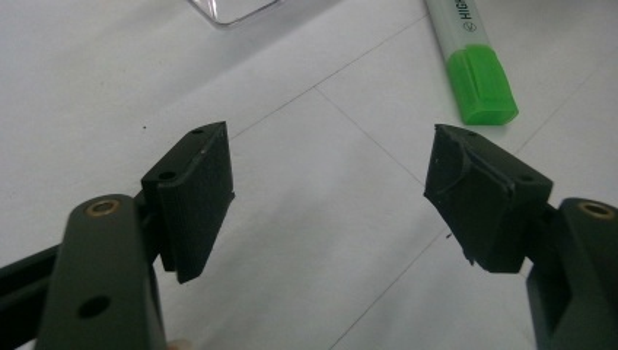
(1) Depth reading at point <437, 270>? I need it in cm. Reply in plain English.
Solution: The distance from the camera to point <437, 270> is 12.4 cm.
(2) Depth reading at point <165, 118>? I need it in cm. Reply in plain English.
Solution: The distance from the camera to point <165, 118> is 15.2 cm.
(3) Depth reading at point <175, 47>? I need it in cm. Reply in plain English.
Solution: The distance from the camera to point <175, 47> is 17.3 cm.
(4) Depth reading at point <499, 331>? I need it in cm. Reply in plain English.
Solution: The distance from the camera to point <499, 331> is 11.4 cm.
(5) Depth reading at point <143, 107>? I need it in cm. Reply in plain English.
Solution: The distance from the camera to point <143, 107> is 15.4 cm.
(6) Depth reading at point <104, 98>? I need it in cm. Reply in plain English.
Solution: The distance from the camera to point <104, 98> is 15.5 cm.
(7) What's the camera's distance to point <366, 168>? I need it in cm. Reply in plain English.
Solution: Point <366, 168> lies at roughly 14.4 cm from the camera.
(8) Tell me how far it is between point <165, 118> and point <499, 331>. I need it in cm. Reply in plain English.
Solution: Taking depth into account, point <165, 118> and point <499, 331> are 16.6 cm apart.
